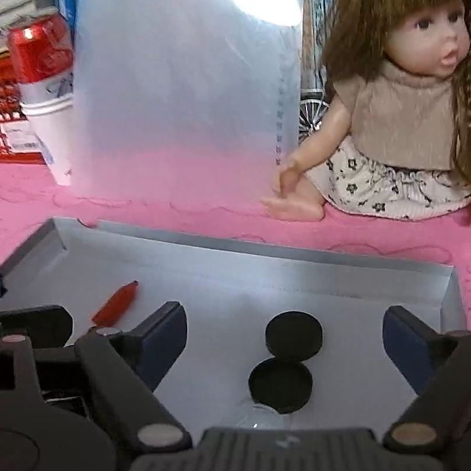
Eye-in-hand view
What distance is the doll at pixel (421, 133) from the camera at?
Roughly 33.1cm.
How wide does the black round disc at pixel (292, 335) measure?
About 3.3cm.
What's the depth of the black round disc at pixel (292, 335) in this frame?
24.5cm, roughly.
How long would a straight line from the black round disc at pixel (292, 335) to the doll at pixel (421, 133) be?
About 18.9cm, straight-line.
